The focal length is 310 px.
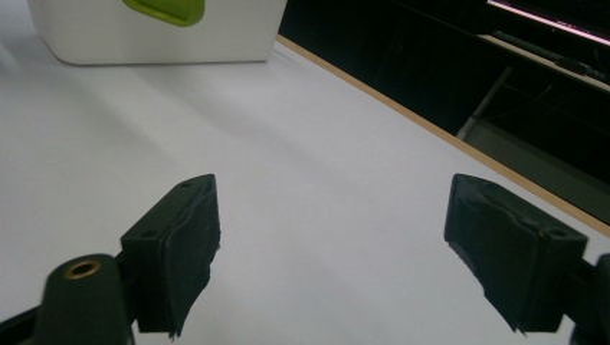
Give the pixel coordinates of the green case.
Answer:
[164,9]

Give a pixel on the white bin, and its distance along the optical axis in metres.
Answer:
[154,33], 0.325 metres

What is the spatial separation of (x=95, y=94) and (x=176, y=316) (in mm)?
280

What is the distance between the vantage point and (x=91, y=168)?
8.19 inches

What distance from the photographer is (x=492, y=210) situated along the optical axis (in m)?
0.077

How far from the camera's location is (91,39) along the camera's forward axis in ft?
0.950

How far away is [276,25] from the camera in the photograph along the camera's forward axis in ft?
1.408

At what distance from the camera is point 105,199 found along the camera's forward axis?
19.2cm

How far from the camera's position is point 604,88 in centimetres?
94.4

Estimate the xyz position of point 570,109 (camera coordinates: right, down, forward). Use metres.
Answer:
(1.280, -0.300, 1.493)

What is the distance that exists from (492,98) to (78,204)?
176.8cm

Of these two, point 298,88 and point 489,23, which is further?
point 489,23

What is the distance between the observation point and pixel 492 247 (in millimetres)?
78

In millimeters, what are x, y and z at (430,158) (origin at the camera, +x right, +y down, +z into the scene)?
(153, -16, 378)

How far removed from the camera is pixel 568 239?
0.206 ft

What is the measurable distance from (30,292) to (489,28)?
179.9cm

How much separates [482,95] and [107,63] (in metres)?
1.776

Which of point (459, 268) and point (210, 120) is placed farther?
point (210, 120)

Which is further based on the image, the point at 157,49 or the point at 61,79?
the point at 157,49
